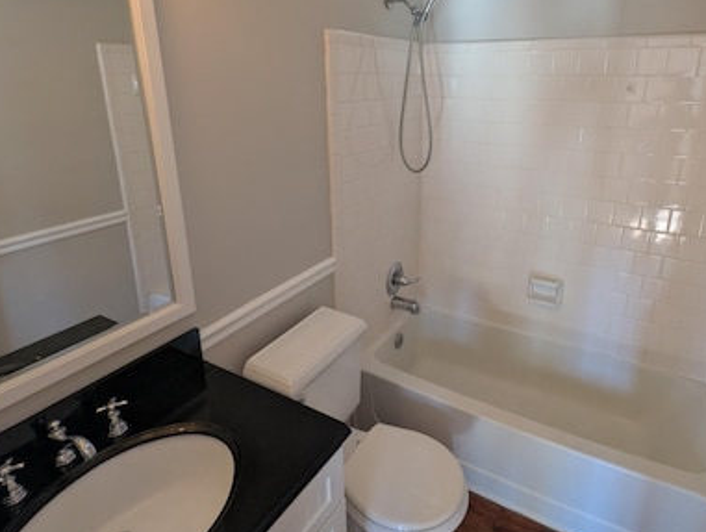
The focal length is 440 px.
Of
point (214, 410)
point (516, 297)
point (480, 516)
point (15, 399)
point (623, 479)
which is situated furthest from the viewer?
point (516, 297)

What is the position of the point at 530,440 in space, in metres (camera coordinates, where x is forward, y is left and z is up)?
(1.69, -0.68, -0.63)

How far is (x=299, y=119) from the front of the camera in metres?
1.46

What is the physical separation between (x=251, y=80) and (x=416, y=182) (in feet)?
3.92

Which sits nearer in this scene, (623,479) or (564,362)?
(623,479)

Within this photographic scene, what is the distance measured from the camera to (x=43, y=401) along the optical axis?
3.50 feet

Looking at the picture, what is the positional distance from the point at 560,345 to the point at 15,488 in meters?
2.07

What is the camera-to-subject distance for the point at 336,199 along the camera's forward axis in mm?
1713

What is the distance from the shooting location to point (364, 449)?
162cm

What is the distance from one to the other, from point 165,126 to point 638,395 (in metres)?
2.25

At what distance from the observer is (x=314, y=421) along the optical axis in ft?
3.69

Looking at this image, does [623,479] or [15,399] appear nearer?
[15,399]

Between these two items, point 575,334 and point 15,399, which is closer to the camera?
point 15,399

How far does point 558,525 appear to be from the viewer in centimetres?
177

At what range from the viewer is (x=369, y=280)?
2.08m

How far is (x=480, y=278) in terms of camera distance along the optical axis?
2.34 metres

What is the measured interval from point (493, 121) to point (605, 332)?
3.81ft

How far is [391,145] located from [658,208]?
1.21 m

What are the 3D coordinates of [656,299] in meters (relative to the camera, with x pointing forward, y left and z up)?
(1.87, -1.39, -0.14)

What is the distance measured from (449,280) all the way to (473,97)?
101cm

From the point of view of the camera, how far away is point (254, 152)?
1.35 meters

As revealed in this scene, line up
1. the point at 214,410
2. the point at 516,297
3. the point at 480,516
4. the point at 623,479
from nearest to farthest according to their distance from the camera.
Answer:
the point at 214,410
the point at 623,479
the point at 480,516
the point at 516,297

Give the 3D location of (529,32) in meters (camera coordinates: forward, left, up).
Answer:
(1.77, -0.81, 1.07)
